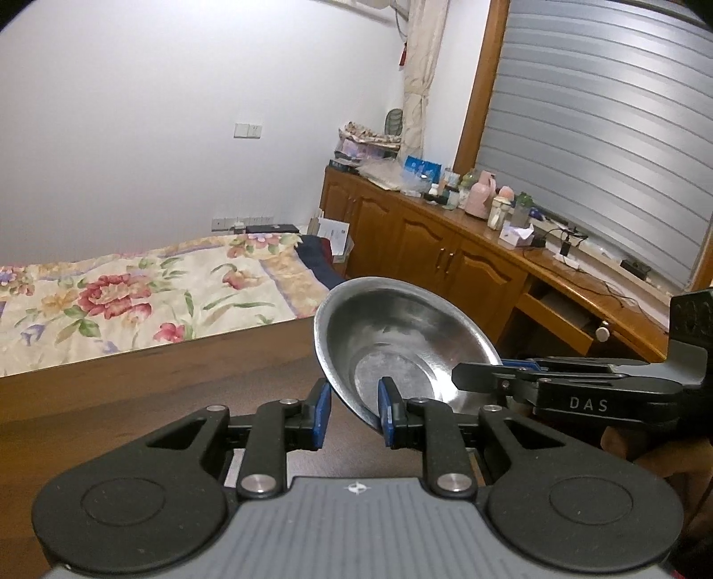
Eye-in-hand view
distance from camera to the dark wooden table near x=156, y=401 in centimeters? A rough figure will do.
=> 29
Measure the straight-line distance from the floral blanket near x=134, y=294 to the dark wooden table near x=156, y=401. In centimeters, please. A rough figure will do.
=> 75
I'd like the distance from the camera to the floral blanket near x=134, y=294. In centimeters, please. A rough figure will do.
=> 85
